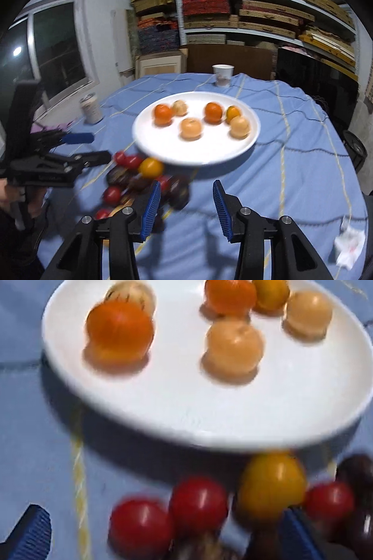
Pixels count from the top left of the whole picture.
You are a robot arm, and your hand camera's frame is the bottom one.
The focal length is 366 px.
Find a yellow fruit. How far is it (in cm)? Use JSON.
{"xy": [272, 480], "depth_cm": 17.4}
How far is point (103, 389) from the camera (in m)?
0.233
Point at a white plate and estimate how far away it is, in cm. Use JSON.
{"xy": [197, 394], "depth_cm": 24.6}
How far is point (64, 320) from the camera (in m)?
0.261
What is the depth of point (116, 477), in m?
0.209
